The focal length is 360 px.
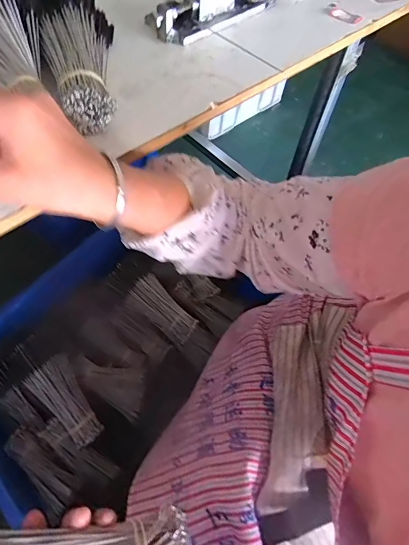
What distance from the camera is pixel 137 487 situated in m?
0.478

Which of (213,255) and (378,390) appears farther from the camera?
(213,255)

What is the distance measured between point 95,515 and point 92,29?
1.453ft

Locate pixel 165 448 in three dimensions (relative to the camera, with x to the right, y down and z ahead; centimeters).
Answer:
(-5.3, 21.0, 49.6)

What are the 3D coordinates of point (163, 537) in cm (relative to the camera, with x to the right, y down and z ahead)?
(-3.3, 18.2, 29.6)

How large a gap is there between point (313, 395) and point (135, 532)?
0.833 feet

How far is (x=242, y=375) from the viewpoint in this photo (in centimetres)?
50.9

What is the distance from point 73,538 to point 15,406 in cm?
43.4

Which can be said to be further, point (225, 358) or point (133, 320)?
point (133, 320)

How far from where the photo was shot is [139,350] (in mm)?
745

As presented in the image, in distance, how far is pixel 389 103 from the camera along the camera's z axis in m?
1.328

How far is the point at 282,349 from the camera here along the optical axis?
1.664 feet

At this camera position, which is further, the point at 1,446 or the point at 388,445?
the point at 1,446

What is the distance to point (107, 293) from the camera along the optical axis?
2.390 feet

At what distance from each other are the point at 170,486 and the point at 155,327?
1.061ft

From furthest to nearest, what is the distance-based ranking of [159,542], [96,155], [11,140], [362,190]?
[159,542] > [362,190] > [96,155] > [11,140]

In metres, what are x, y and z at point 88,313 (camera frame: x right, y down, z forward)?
(-0.236, 0.079, 0.728)

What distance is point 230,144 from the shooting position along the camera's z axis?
1299mm

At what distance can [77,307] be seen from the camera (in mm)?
722

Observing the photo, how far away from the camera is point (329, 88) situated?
0.609m

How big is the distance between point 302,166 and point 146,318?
0.455 meters

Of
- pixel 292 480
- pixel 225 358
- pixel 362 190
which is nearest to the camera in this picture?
pixel 362 190

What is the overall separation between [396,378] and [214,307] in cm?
54.2
